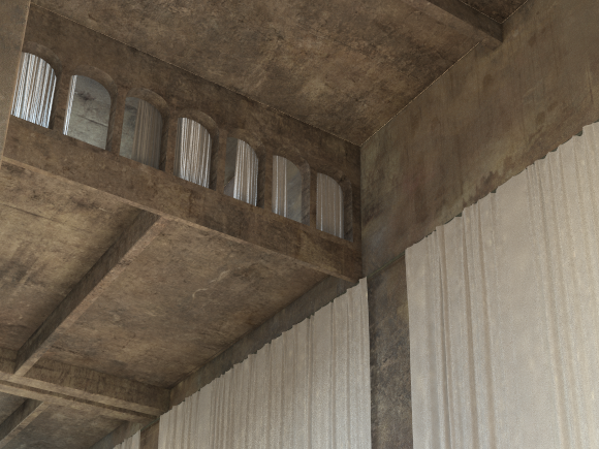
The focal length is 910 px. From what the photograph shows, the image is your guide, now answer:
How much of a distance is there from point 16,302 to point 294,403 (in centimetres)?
581

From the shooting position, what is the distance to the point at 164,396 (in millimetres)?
20398

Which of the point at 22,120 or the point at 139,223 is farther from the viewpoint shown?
the point at 139,223

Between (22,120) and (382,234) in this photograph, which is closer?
(22,120)

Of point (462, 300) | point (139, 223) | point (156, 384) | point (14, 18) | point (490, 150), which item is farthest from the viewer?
point (156, 384)

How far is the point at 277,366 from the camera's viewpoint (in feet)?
53.5

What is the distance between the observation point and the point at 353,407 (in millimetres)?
13879

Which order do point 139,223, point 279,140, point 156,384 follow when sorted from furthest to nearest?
point 156,384
point 279,140
point 139,223

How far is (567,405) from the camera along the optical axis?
10385 mm

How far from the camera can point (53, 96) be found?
542 inches

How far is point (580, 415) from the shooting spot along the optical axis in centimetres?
1015

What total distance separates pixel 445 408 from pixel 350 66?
19.2 ft

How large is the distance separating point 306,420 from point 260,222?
3388 mm

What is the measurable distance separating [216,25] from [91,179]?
10.3 ft

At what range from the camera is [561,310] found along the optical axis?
35.8 ft

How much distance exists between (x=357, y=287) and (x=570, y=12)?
5.06m

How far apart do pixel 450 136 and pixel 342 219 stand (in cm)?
261

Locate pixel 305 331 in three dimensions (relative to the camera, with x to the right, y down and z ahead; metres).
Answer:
(0.10, 1.88, 15.87)

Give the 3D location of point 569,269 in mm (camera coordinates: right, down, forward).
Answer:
(3222, 555, 11025)

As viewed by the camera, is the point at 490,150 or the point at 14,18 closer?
the point at 14,18

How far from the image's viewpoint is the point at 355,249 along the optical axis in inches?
607

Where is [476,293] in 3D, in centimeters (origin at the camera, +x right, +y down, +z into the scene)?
(238, 94, 1231)

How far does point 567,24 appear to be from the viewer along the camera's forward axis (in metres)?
12.9
